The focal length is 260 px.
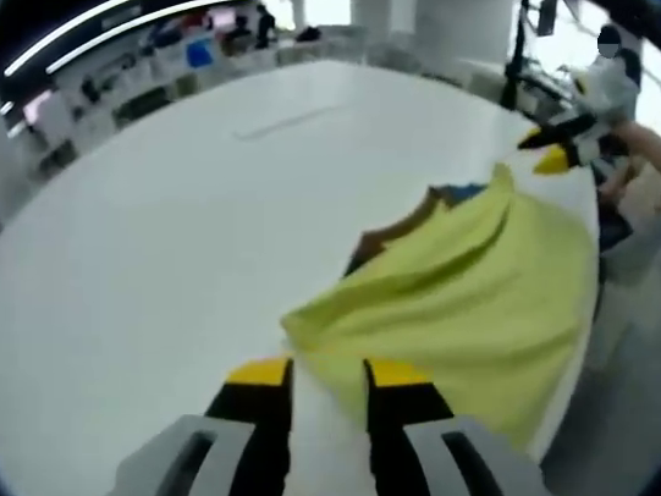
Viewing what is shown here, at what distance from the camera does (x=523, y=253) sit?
23.2cm

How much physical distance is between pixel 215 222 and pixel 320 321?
17.5 cm

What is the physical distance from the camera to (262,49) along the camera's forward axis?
184.9 centimetres

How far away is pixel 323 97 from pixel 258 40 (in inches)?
88.77

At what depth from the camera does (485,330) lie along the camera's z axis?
179mm

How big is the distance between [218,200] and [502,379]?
352mm

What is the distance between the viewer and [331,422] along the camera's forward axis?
0.477ft

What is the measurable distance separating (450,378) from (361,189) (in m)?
0.226

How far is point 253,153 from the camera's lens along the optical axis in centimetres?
37.7

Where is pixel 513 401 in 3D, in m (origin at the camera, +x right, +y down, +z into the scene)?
(0.142, 0.117, 0.136)

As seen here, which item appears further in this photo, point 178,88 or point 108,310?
point 178,88

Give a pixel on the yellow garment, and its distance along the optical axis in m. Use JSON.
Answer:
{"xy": [475, 299], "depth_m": 0.199}

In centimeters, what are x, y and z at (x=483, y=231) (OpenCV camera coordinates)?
(15.9, -1.8, 23.7)

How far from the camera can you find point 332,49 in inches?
78.08

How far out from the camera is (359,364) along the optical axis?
0.167m

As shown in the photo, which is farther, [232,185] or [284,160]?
[284,160]

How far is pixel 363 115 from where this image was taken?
0.471 metres

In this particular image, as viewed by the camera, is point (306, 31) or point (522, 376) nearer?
point (522, 376)
